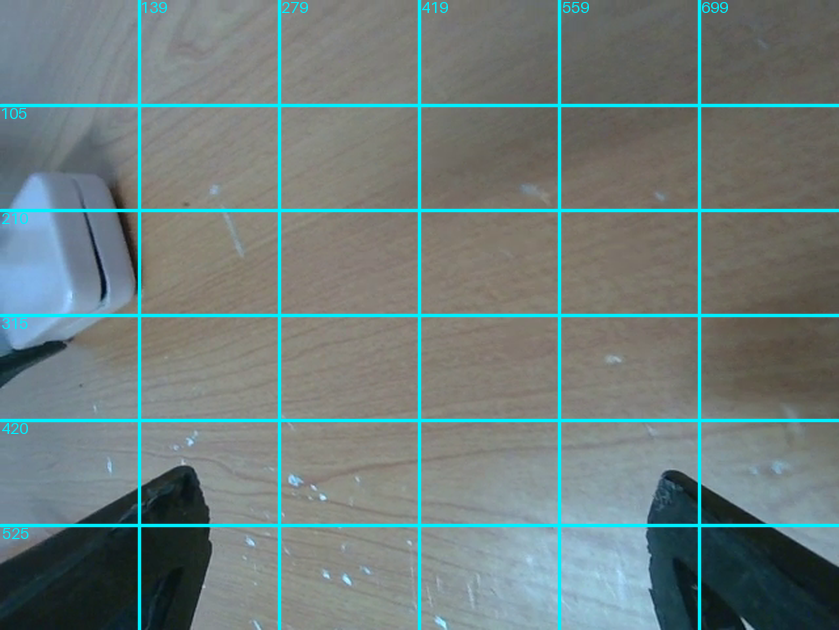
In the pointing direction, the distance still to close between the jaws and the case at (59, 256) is 15.2 cm.
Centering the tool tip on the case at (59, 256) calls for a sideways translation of 17.3 cm to the left.
